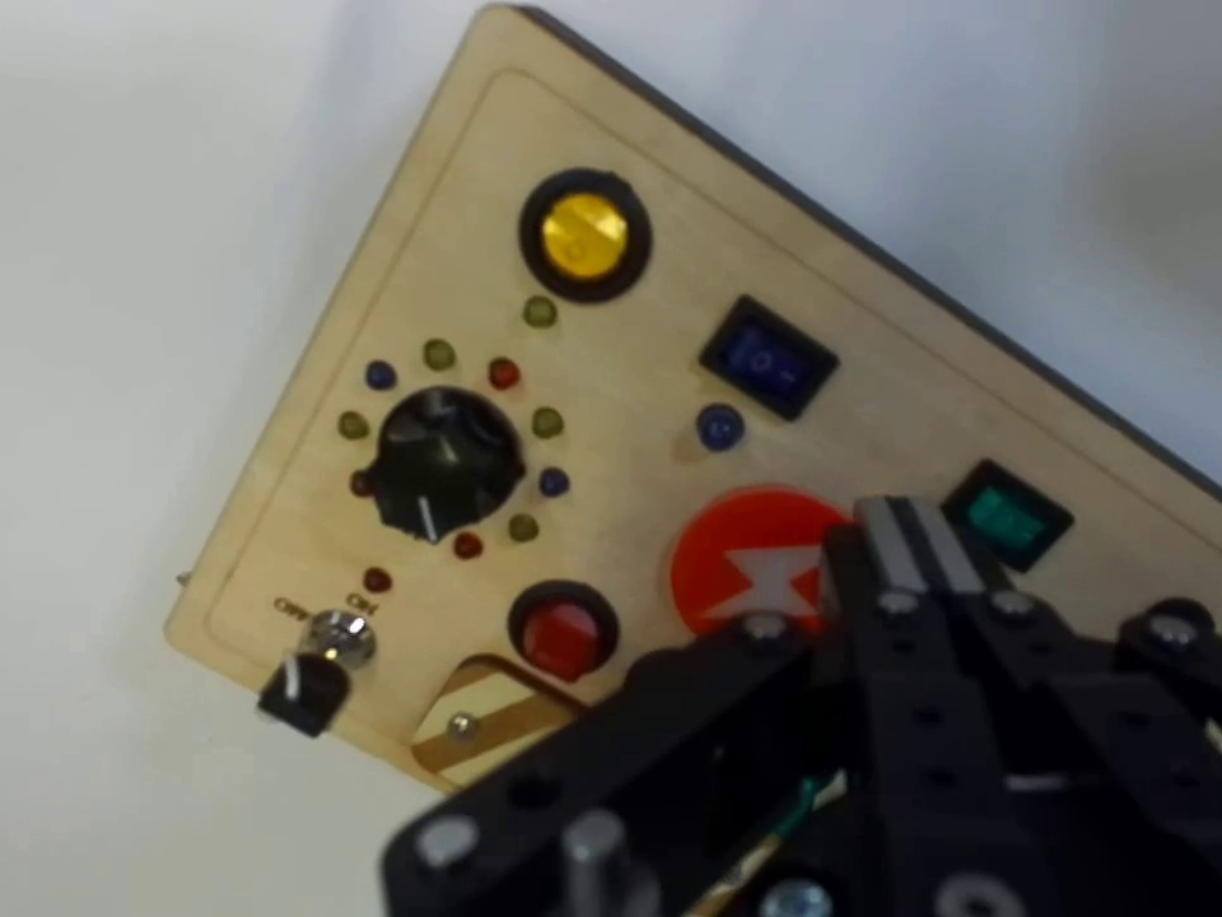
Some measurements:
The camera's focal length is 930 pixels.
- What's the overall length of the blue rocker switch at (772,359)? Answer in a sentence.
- A ruler laid along the blue rocker switch at (772,359) would read about 2.1cm.
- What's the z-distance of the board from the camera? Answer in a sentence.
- Looking through the camera, the board is about 16.6cm away.
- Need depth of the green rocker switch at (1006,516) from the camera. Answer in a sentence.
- The green rocker switch at (1006,516) lies at roughly 17.0cm from the camera.
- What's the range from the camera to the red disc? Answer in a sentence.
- The red disc is at a depth of 17.7cm.
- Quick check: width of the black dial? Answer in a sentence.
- To grasp the black dial, the gripper must open about 2.5cm.
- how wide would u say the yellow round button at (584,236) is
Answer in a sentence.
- The yellow round button at (584,236) is approximately 1.5cm in width.
